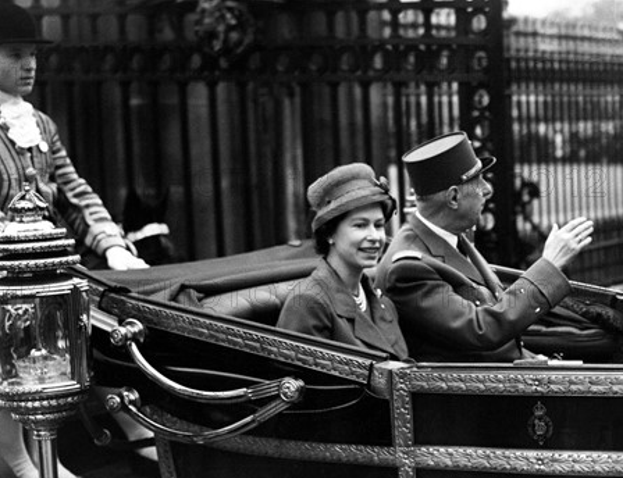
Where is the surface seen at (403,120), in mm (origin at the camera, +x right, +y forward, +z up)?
(510, 8028, 656)

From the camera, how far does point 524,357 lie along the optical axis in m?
4.13

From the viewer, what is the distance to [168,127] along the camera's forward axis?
813cm

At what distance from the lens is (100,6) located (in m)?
7.88

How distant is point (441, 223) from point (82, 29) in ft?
14.0

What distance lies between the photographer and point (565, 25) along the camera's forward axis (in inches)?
391

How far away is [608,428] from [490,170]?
415 cm

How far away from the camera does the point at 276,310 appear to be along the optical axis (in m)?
4.01

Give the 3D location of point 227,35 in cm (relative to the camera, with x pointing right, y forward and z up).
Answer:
(-44, 763, 107)

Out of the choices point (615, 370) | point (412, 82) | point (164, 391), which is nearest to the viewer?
point (615, 370)

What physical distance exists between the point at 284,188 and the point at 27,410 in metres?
4.54

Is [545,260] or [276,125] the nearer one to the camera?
[545,260]

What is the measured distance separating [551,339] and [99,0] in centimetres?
432

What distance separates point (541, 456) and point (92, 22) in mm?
5195

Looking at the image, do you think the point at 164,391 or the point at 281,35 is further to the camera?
the point at 281,35

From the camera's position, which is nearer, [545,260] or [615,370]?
[615,370]

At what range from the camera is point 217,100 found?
8.06m

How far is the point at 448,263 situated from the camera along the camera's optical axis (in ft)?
13.5

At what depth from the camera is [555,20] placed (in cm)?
1009

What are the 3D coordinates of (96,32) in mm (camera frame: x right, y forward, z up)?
(-1161, 7828, 1116)

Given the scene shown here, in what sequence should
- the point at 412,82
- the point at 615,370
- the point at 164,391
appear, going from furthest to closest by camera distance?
the point at 412,82 > the point at 164,391 > the point at 615,370

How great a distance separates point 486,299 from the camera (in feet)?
13.5

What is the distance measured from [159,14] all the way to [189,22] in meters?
0.19
